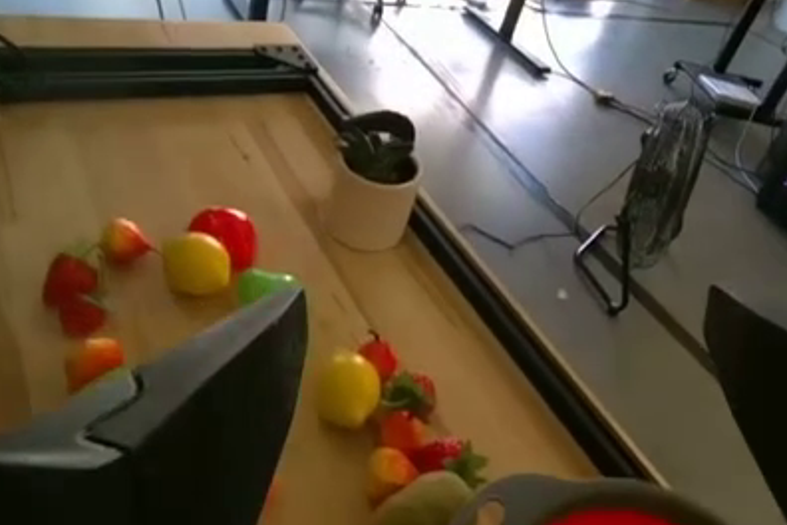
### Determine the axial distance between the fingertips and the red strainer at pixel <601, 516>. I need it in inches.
Around 6.4 inches to go.

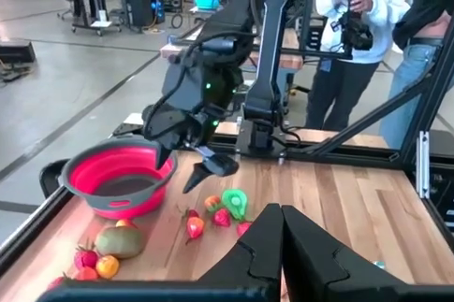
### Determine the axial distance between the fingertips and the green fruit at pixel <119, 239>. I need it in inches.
Around 11.9 inches to go.

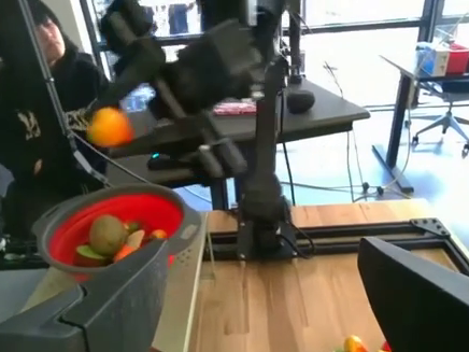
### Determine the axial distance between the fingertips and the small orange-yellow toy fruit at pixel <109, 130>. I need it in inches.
Around 6.5 inches to go.

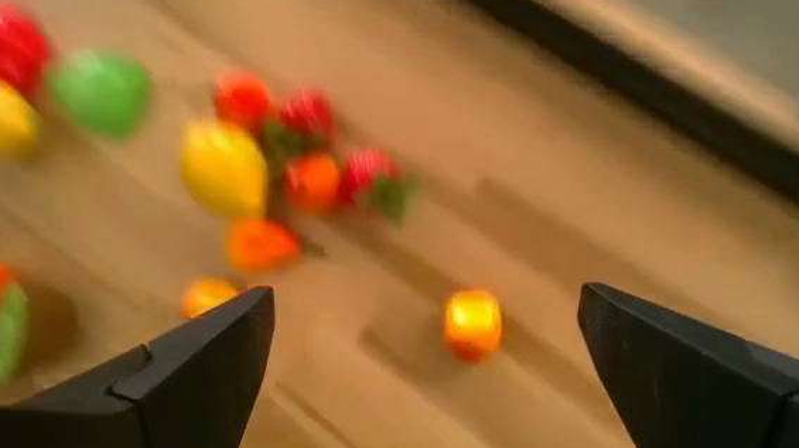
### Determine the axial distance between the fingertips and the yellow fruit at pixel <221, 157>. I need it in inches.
Around 5.0 inches to go.

